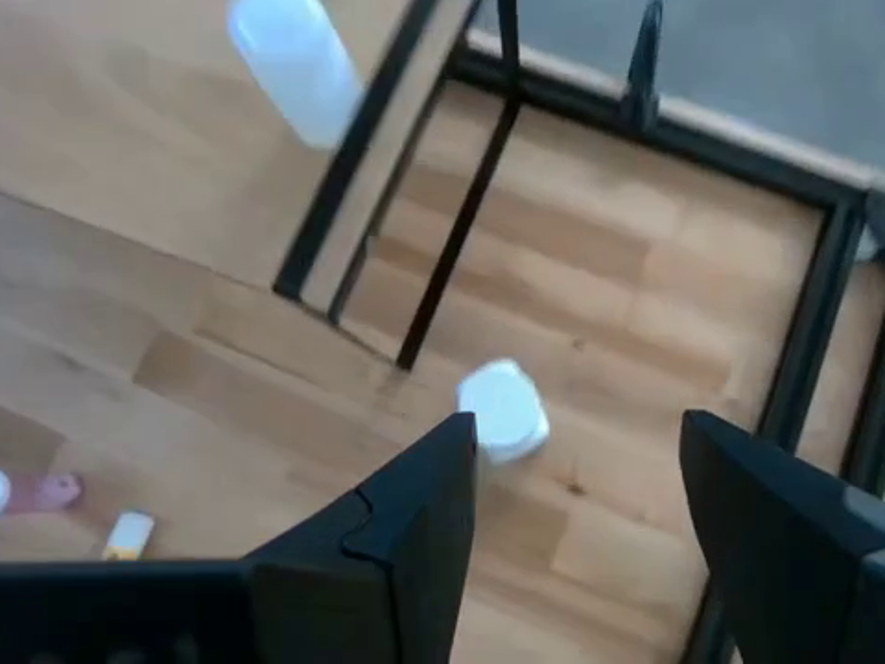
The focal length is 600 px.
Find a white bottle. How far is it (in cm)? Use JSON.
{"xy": [284, 35], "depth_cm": 19.6}
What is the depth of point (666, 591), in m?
0.351
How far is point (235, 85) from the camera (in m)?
0.259
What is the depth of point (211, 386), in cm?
37.9
